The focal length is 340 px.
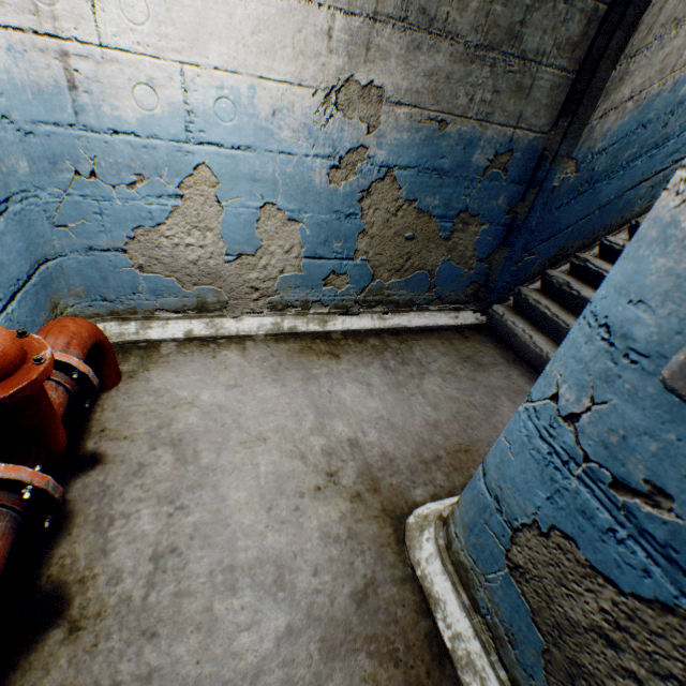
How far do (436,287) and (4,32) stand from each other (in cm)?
285

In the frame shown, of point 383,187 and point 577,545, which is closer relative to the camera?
point 577,545

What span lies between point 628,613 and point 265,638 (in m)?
1.13

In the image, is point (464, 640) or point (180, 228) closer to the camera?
point (464, 640)

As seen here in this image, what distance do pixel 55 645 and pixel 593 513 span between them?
1693 millimetres

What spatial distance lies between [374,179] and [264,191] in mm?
727

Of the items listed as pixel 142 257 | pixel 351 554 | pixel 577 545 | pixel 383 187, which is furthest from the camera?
pixel 383 187

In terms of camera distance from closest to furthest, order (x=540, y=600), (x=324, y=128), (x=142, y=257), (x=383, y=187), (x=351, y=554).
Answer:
1. (x=540, y=600)
2. (x=351, y=554)
3. (x=324, y=128)
4. (x=142, y=257)
5. (x=383, y=187)

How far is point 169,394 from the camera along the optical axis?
2.05 meters

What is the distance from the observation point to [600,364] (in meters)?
0.79

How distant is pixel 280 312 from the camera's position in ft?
8.72

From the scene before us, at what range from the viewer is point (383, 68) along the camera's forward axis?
1.91 meters

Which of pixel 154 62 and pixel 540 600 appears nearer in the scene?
pixel 540 600

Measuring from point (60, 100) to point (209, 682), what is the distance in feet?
8.08

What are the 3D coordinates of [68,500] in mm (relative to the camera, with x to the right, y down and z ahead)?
(-1201, 686, 1498)

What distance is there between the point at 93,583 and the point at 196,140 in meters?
2.08

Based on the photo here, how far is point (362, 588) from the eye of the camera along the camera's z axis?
1408 millimetres

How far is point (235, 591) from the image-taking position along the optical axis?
133 centimetres

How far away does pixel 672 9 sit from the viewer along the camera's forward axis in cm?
218

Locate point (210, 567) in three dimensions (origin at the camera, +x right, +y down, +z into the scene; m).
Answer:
(-0.53, 0.91, 1.38)

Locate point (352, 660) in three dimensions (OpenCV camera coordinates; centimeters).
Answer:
(3, 113, 122)

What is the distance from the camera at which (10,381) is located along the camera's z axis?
976 millimetres

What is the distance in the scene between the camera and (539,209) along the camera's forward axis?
2.78 meters
